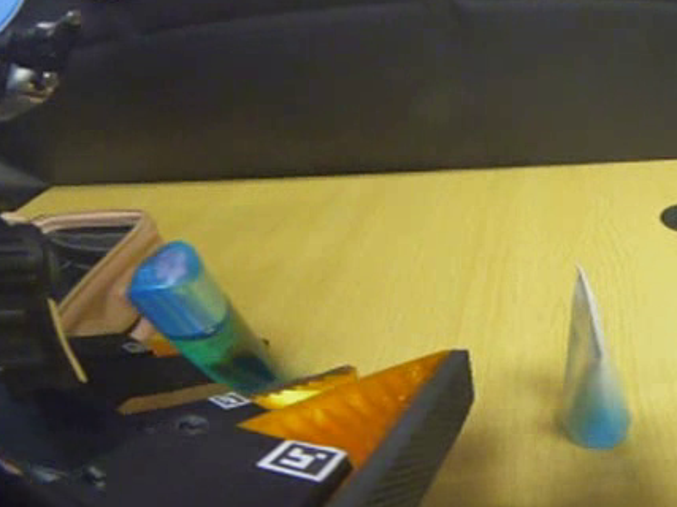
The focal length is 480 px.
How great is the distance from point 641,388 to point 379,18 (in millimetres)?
388

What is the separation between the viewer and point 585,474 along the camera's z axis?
0.175m

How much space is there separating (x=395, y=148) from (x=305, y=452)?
0.450 m

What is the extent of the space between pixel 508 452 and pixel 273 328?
19.0cm

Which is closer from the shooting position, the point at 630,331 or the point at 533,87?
the point at 630,331

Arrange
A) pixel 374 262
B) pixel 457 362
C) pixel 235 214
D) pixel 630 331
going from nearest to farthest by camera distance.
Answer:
pixel 457 362 < pixel 630 331 < pixel 374 262 < pixel 235 214

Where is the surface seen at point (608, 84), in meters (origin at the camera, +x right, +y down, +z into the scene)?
(0.236, -0.178, 0.362)

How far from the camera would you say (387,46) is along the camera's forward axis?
406 mm

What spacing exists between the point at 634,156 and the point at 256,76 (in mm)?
424

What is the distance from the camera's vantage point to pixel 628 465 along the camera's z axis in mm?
169

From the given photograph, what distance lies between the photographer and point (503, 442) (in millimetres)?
207

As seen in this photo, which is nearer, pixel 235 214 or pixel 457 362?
pixel 457 362

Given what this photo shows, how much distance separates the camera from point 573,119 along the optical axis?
406mm

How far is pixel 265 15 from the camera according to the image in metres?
0.416

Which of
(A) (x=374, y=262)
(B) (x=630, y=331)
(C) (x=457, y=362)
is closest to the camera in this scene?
(C) (x=457, y=362)

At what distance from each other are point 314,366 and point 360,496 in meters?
0.214

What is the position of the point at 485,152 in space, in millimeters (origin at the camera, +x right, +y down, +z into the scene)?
(151, -118, 470)

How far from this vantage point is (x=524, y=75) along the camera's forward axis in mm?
385

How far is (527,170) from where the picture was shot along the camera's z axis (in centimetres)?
46.0

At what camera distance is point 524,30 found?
0.350m

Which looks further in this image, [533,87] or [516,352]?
[533,87]

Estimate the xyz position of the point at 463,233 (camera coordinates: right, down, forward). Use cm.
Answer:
(10.4, -1.9, 38.4)

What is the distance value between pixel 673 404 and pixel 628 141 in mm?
340
